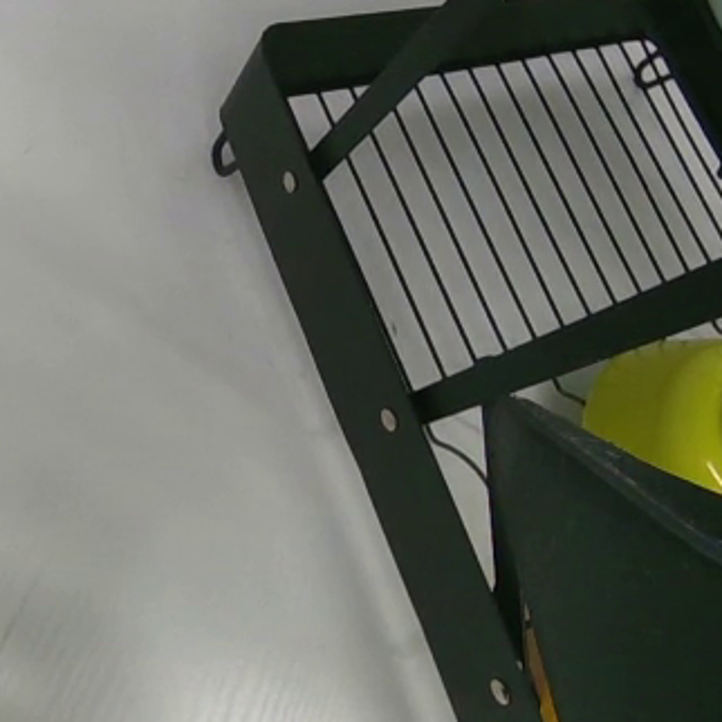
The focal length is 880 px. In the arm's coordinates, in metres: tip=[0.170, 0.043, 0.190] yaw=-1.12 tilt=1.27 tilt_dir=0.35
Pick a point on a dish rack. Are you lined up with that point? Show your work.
Dish rack: at (507, 189)
Where the gripper would land if lowered straight down: (76, 542)
Error right in the image ≈ 0.199 m
Error up in the image ≈ 0.177 m
Image right, in the arm's axes = (cos(yaw), sin(yaw)) = (cos(-1.12), sin(-1.12)) = (0.436, -0.900)
Image up, in the arm's axes = (-sin(yaw), cos(yaw)) = (0.900, 0.436)
Move = error right × image right + error up × image up = 0.199 × (0.436, -0.900) + 0.177 × (0.900, 0.436) = (0.246, -0.102) m
Target = tip + move = (0.170, 0.043) + (0.246, -0.102) = (0.416, -0.059) m
Distance to move = √(0.246² + (-0.102)²) = 0.266 m
Lined up (within 0.02 m)? 0.266 ≥ 0.02, so no
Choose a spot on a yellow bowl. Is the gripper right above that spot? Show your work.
Yellow bowl: at (720, 413)
Where the gripper would land if lowered straight down: (76, 542)
Error right in the image ≈ 0.234 m
Error up in the image ≈ 0.049 m
Image right, in the arm's axes = (cos(yaw), sin(yaw)) = (cos(-1.12), sin(-1.12)) = (0.436, -0.900)
Image up, in the arm's axes = (-sin(yaw), cos(yaw)) = (0.900, 0.436)
Move = error right × image right + error up × image up = 0.234 × (0.436, -0.900) + 0.049 × (0.900, 0.436) = (0.146, -0.189) m
Target = tip + move = (0.170, 0.043) + (0.146, -0.189) = (0.316, -0.146) m
Distance to move = √(0.146² + (-0.189)²) = 0.239 m
Lined up (within 0.02 m)? 0.239 ≥ 0.02, so no
